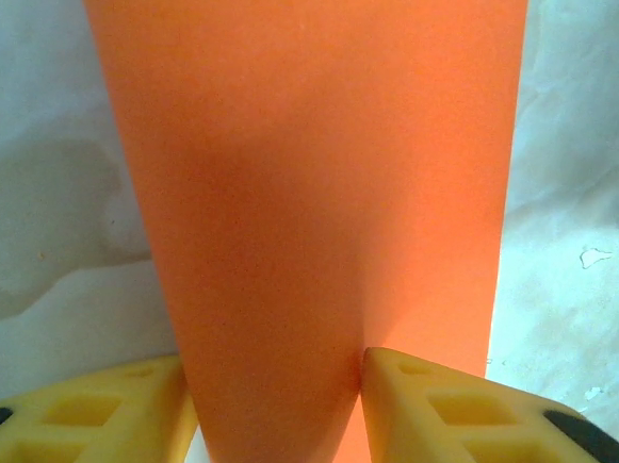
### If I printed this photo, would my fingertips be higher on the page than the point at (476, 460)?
yes

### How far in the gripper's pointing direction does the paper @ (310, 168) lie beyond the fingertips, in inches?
0.2

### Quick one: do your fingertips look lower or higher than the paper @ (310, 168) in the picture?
lower

